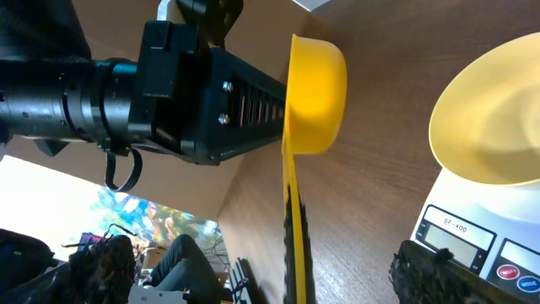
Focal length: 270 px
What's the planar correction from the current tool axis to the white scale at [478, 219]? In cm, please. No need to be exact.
19 centimetres right, then 9 centimetres down.

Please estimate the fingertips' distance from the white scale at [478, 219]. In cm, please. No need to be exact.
Approx. 24 centimetres.

